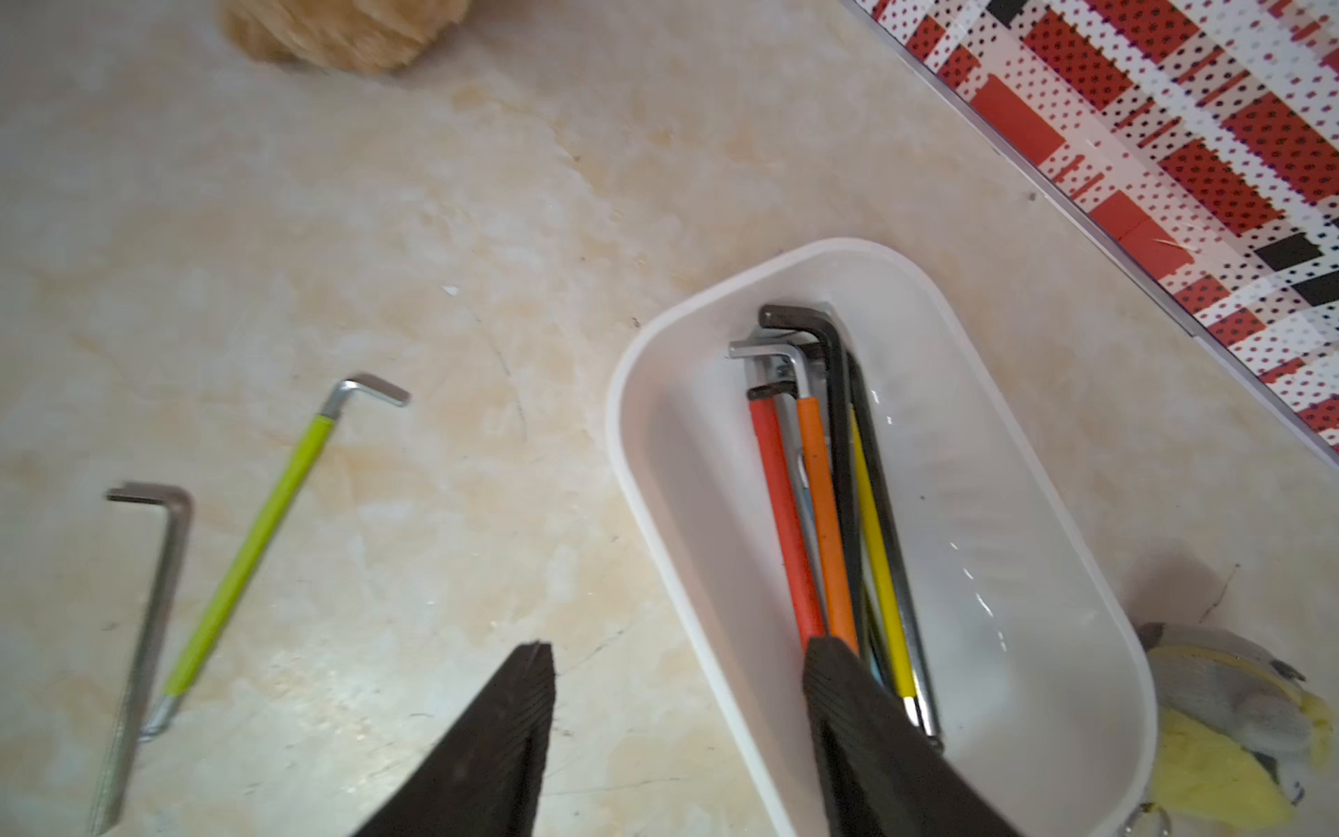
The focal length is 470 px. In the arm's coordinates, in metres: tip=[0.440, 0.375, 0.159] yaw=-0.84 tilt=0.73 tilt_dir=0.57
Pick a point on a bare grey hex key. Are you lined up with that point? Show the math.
Bare grey hex key: pixel (149, 637)
Where the gripper would land if it went straight down: (631, 603)
Error right in the image ~ -0.208 m
Error up in the image ~ -0.012 m
Image right, in the arm's axes = (cos(yaw), sin(yaw)) = (cos(-0.84), sin(-0.84)) = (0.667, -0.745)
Image up, in the arm's axes = (-sin(yaw), cos(yaw)) = (0.745, 0.667)
Move = error right * image right + error up * image up = -0.208 * (0.667, -0.745) + (-0.012) * (0.745, 0.667) = (-0.148, 0.147) m
Target = tip + move = (0.440, 0.375) + (-0.148, 0.147) = (0.292, 0.522) m
Length of the move = sqrt((-0.148)**2 + 0.147**2) = 0.209 m
Lined up (within 0.02 m)? 0.209 >= 0.02, so no
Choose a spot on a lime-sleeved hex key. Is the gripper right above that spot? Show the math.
Lime-sleeved hex key: pixel (250, 539)
Where the gripper would land if it went straight down: (631, 603)
Error right in the image ~ -0.176 m
Error up in the image ~ 0.026 m
Image right, in the arm's axes = (cos(yaw), sin(yaw)) = (cos(-0.84), sin(-0.84)) = (0.667, -0.745)
Image up, in the arm's axes = (-sin(yaw), cos(yaw)) = (0.745, 0.667)
Move = error right * image right + error up * image up = -0.176 * (0.667, -0.745) + 0.026 * (0.745, 0.667) = (-0.098, 0.148) m
Target = tip + move = (0.440, 0.375) + (-0.098, 0.148) = (0.342, 0.523) m
Length of the move = sqrt((-0.098)**2 + 0.148**2) = 0.178 m
Lined up (within 0.02 m)? 0.178 >= 0.02, so no
